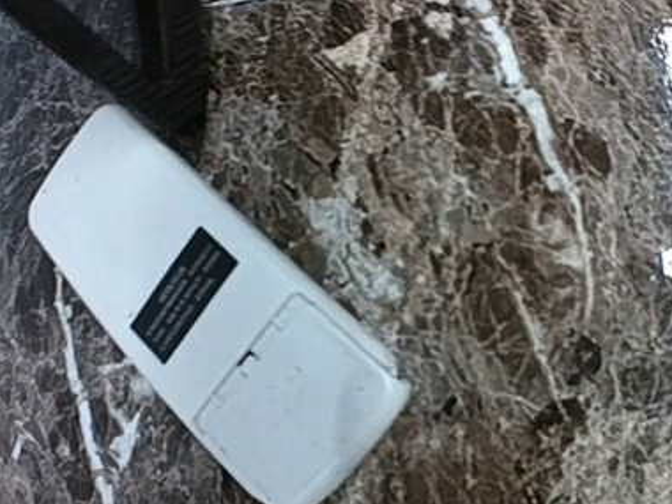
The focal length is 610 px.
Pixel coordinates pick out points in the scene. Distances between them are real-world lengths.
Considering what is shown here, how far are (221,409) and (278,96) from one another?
0.10 metres

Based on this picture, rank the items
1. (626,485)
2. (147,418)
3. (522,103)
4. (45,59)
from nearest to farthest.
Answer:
(626,485) < (522,103) < (147,418) < (45,59)

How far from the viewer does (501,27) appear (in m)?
0.17

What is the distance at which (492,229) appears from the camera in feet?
0.52

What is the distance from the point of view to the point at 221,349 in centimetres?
15.9

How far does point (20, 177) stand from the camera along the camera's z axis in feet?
0.73

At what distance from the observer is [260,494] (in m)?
0.15

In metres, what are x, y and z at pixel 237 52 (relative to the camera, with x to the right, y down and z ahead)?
(-0.034, -0.067, 0.197)

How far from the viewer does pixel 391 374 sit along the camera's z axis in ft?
0.48

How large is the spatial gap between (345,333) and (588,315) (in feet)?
0.20

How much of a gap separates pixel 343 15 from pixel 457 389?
0.396 ft

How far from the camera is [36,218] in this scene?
19.1cm

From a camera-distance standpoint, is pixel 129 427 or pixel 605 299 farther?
pixel 129 427

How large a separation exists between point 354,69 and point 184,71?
52 millimetres

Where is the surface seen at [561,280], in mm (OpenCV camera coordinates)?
(59, 8, 151)

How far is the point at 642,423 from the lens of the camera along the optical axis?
0.450 feet

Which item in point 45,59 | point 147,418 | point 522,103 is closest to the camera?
point 522,103

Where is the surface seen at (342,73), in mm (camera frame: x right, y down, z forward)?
(1, -55, 182)

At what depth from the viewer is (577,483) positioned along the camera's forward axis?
0.459ft

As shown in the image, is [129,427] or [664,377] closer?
[664,377]

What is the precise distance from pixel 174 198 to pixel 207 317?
37 mm

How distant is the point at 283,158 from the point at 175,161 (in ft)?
0.11

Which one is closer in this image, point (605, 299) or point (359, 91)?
point (605, 299)
